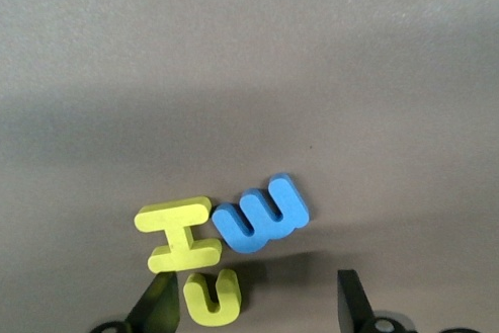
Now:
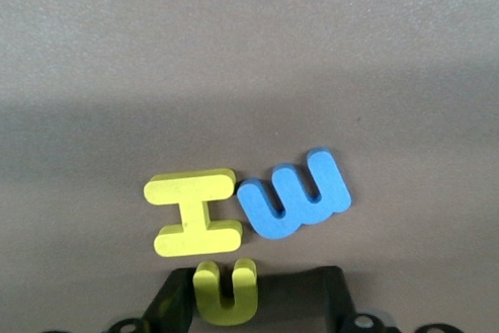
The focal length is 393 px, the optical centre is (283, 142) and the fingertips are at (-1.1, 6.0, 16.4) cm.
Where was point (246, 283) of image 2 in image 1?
[229, 293]
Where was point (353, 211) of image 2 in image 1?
[313, 224]
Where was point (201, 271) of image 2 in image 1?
[189, 284]
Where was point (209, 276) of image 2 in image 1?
[195, 288]
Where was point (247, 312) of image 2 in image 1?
[232, 314]
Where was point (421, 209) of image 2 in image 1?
[373, 218]
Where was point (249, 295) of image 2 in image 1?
[232, 301]
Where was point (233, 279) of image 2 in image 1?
[217, 289]
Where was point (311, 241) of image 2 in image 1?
[280, 251]
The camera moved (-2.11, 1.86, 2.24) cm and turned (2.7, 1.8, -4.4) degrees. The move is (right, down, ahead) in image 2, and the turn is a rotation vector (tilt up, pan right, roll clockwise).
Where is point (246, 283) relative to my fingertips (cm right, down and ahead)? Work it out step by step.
In image 1: (229, 293)
Lens distortion: small
With the camera's turn undone = (229, 293) rotated by (-2.7, -1.8, 4.4) degrees = (203, 310)
Shift in x = 203 - 246 = -43 px
Pixels from centre = 203 - 283 = -80 px
Depth = (focal length · move right - pixels from centre · move ahead) / shift = (393 · (-2.11) - (-80) · 2.24) / (-43) = (-829.23 - (-179.2)) / (-43) = -650.03 / (-43) = 15.1 cm
Right of the camera = (x - centre x) · depth / focal length = (246 - 283) · 15.1 / 393 = -1.4 cm
Down from the camera = (y - centre y) · depth / focal length = (283 - 142) · 15.1 / 393 = 5.4 cm
From the fingertips = (right, down, depth) - fingertips = (-1.4, 5.4, 15.1) - (-1.1, 6.0, 16.4) = (-0.3, -0.6, -1.3) cm
Between the fingers? yes
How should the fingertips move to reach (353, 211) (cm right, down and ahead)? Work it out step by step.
In image 1: (313, 224)
Lens distortion: small
With the camera's turn undone = (313, 224) rotated by (-2.7, -1.8, 4.4) degrees = (294, 245)
Shift in x = 294 - 353 = -59 px
Pixels from centre = 294 - 283 = 11 px
Depth = (focal length · move right - pixels from centre · move ahead) / shift = (393 · (-2.11) - 11 · 2.24) / (-59) = (-829.23 - 24.64) / (-59) = -853.87 / (-59) = 14.5 cm
Right of the camera = (x - centre x) · depth / focal length = (353 - 283) · 14.5 / 393 = 2.6 cm
Down from the camera = (y - centre y) · depth / focal length = (211 - 142) · 14.5 / 393 = 2.5 cm
From the fingertips = (right, down, depth) - fingertips = (2.6, 2.5, 14.5) - (-1.1, 6.0, 16.4) = (3.7, -3.5, -1.9) cm
Between the fingers? no
